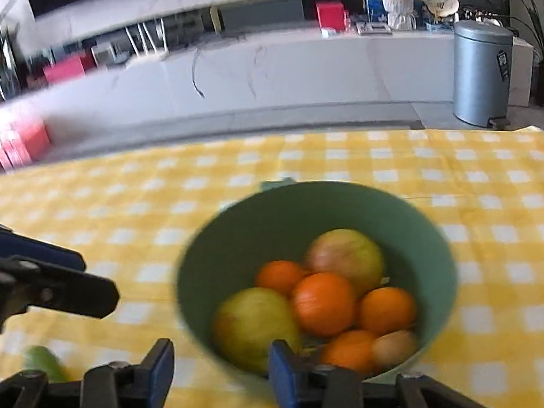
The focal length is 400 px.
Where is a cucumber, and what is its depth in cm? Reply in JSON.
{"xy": [40, 357], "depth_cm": 30.3}
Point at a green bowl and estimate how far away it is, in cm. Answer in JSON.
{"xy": [277, 223], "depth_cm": 33.8}
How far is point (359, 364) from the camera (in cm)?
24.1
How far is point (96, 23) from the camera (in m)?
1.751
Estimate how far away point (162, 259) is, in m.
0.420
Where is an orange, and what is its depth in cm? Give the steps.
Pixel: (324, 302)
Endpoints: (317, 273), (331, 336)
Size in the image = √((331 − 317)² + (336 − 273)²) = 65 px
Real size ≈ 4.4 cm
Depth = focal length × real size / size in the image = 400 × 4.4 / 65 = 27.1 cm
